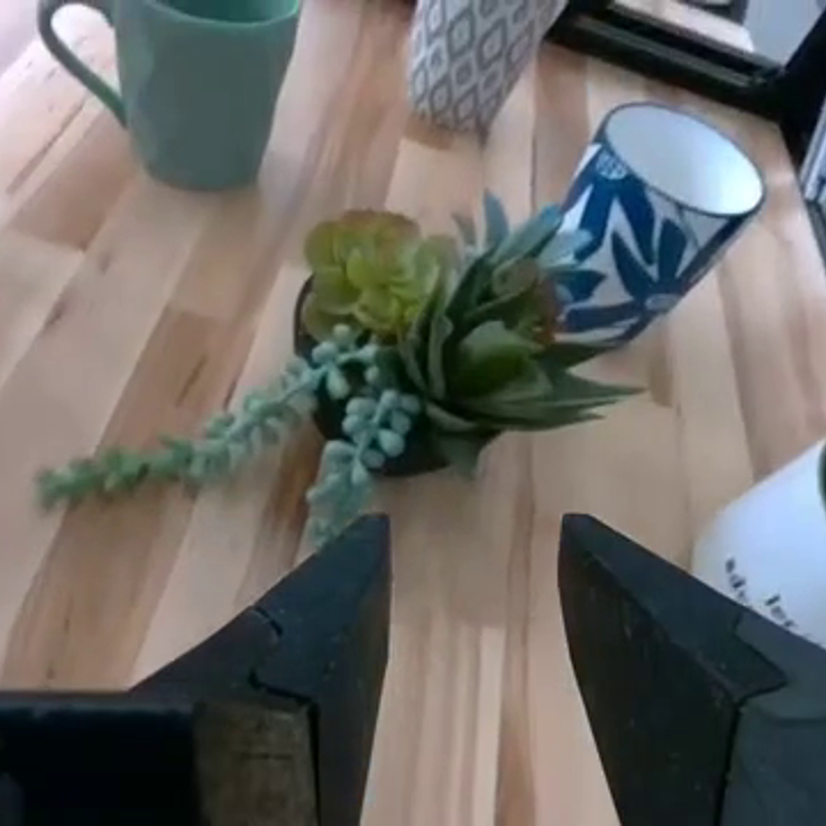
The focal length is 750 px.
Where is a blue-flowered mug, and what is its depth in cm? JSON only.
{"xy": [666, 196], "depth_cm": 32.0}
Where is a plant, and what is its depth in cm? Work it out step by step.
Location: (379, 265)
Edges: (313, 275), (443, 275)
Size in the image = 443 - 313 = 130 px
Real size ≈ 5.1 cm
Distance from the camera = focal length * real size / size in the image = 750 * 5.1 / 130 = 29.4 cm
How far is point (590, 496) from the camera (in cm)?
35.0
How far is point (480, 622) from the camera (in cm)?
29.7
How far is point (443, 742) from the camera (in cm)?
26.6
